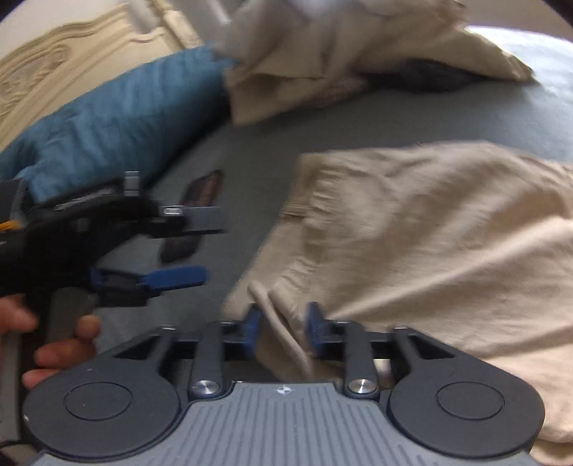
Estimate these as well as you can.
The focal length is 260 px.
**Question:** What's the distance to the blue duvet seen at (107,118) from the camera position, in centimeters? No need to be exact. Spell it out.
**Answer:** forty-five centimetres

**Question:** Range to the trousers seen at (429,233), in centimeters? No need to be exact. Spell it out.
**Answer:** fifteen centimetres

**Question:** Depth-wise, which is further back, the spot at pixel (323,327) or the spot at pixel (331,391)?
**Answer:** the spot at pixel (323,327)

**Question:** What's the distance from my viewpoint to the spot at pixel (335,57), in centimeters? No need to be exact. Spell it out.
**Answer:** thirty-two centimetres

